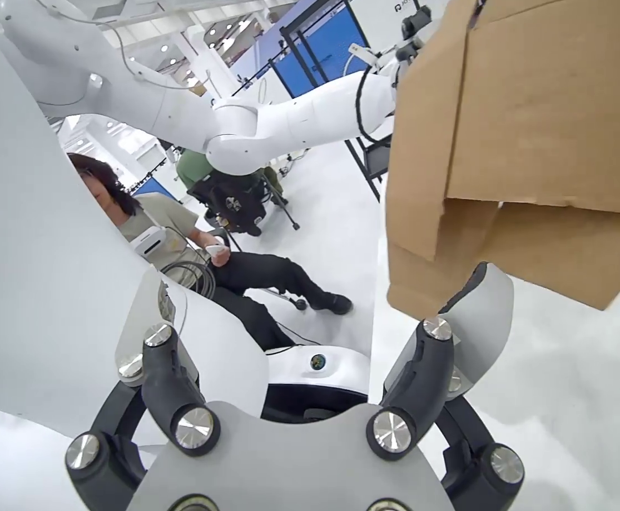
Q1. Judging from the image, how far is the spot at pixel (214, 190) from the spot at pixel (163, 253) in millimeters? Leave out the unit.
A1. 890

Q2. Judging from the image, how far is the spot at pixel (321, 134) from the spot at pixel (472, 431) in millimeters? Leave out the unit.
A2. 407

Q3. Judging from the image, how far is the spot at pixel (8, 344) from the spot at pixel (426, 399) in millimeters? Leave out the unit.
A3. 308

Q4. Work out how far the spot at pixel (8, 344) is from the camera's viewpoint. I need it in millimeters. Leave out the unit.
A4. 198

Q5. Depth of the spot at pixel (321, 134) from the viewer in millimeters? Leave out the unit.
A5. 404

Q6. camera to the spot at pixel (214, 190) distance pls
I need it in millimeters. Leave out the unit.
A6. 1671

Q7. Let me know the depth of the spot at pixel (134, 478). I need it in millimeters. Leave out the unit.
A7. 62

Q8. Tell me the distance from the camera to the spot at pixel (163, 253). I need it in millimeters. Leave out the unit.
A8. 890

